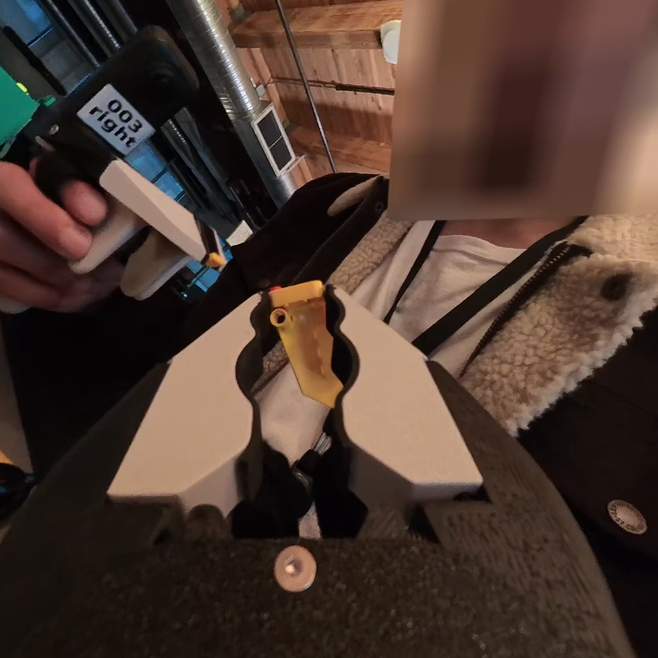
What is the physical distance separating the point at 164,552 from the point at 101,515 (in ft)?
0.054

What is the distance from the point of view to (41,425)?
21.5 cm

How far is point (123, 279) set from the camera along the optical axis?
19.8 cm

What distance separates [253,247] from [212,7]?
3.793 metres

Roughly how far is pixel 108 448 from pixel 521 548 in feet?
0.251

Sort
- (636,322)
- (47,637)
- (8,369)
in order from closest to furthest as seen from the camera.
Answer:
(47,637) < (636,322) < (8,369)

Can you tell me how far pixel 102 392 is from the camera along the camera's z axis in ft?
0.969

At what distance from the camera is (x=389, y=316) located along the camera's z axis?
316mm

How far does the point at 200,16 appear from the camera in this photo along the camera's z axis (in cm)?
289.8

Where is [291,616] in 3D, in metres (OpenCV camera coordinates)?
(-0.005, 0.037, 0.045)

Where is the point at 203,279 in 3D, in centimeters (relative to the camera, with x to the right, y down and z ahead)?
(-176.7, -69.6, 471.9)

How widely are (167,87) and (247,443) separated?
25.8 cm

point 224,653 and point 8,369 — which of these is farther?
point 8,369

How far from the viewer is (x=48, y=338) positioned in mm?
313

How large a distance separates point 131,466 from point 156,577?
0.024 metres

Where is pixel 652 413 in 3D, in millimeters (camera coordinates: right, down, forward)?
(164, 43, 193)

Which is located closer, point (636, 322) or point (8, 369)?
point (636, 322)

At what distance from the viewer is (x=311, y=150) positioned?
423.3cm

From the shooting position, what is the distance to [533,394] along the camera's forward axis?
20.5 centimetres

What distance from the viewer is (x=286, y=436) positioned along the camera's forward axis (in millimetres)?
281

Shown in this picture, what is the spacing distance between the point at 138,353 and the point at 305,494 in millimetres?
222

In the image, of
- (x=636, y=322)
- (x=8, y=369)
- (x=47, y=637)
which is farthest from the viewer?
(x=8, y=369)
